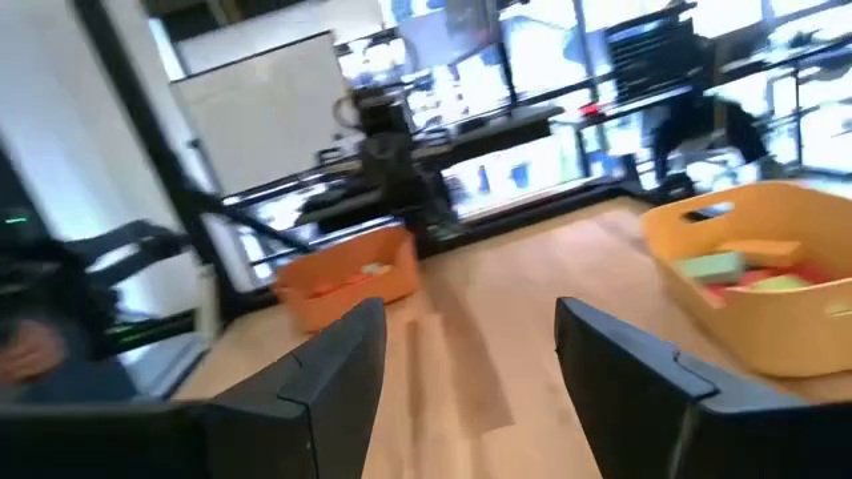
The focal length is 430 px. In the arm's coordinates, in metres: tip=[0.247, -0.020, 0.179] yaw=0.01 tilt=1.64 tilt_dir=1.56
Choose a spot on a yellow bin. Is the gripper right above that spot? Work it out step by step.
Yellow bin: at (786, 327)
Where the gripper would land: below the picture
Error right in the picture ≈ 0.186 m
Error up in the picture ≈ 0.152 m
Picture right, in the arm's axes = (cos(yaw), sin(yaw)) = (cos(0.01), sin(0.01)) = (1.000, 0.010)
Picture up, in the arm's axes = (-sin(yaw), cos(yaw)) = (-0.010, 1.000)
Move = error right × picture right + error up × picture up = 0.186 × (1.000, 0.010) + 0.152 × (-0.010, 1.000) = (0.184, 0.154) m
Target = tip + move = (0.247, -0.020) + (0.184, 0.154) = (0.431, 0.134) m
Length of the move = √(0.184² + 0.154²) = 0.240 m
Lined up (within 0.02 m)? 0.240 ≥ 0.02, so no
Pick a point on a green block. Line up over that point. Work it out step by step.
Green block: at (716, 268)
Where the gripper would land: below the picture
Error right in the picture ≈ 0.219 m
Error up in the picture ≈ 0.280 m
Picture right, in the arm's axes = (cos(yaw), sin(yaw)) = (cos(0.01), sin(0.01)) = (1.000, 0.010)
Picture up, in the arm's axes = (-sin(yaw), cos(yaw)) = (-0.010, 1.000)
Move = error right × picture right + error up × picture up = 0.219 × (1.000, 0.010) + 0.280 × (-0.010, 1.000) = (0.216, 0.282) m
Target = tip + move = (0.247, -0.020) + (0.216, 0.282) = (0.463, 0.262) m
Length of the move = √(0.216² + 0.282²) = 0.355 m
Lined up already (within 0.02 m)? 0.355 ≥ 0.02, so no
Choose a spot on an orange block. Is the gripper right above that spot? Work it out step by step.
Orange block: at (767, 253)
Where the gripper would land: below the picture
Error right in the picture ≈ 0.266 m
Error up in the picture ≈ 0.278 m
Picture right, in the arm's axes = (cos(yaw), sin(yaw)) = (cos(0.01), sin(0.01)) = (1.000, 0.010)
Picture up, in the arm's axes = (-sin(yaw), cos(yaw)) = (-0.010, 1.000)
Move = error right × picture right + error up × picture up = 0.266 × (1.000, 0.010) + 0.278 × (-0.010, 1.000) = (0.263, 0.281) m
Target = tip + move = (0.247, -0.020) + (0.263, 0.281) = (0.510, 0.261) m
Length of the move = √(0.263² + 0.281²) = 0.385 m
Lined up (within 0.02 m)? 0.385 ≥ 0.02, so no
